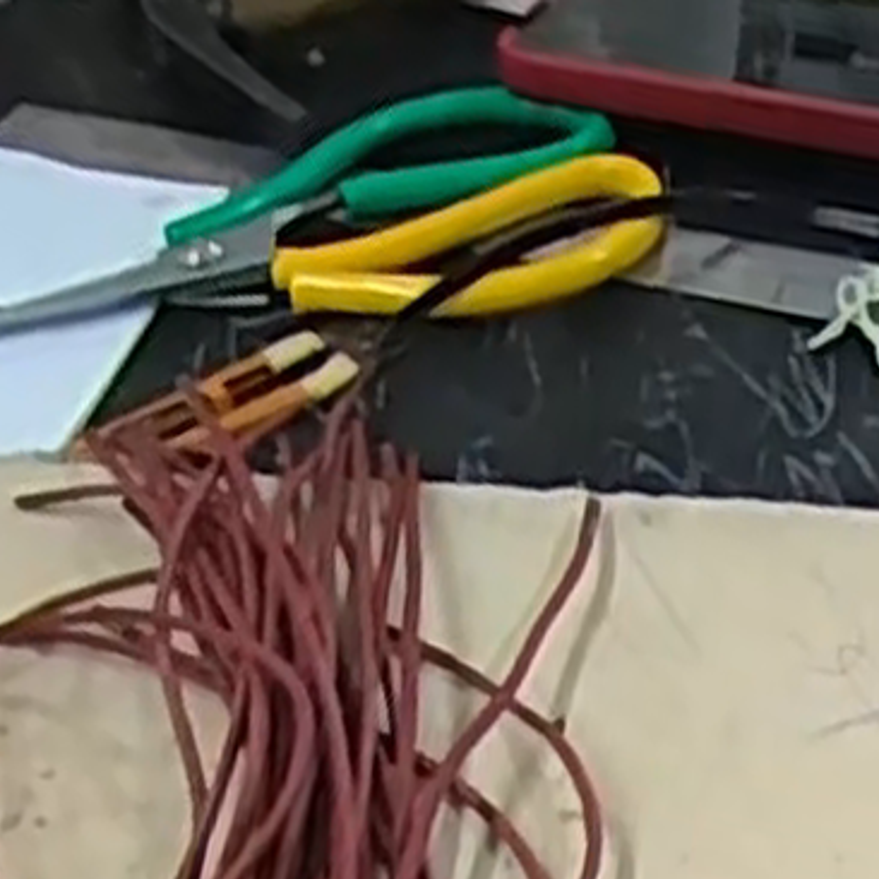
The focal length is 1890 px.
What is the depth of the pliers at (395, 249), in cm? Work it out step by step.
Edges: (287, 304), (662, 190)
Actual size across the view ≈ 10.2 cm
Size in pixels = √((662 - 287)² + (304 - 190)²) = 392 px
Distance = focal length × actual size / size in pixels = 1890 × 10.2 / 392 = 49.2 cm
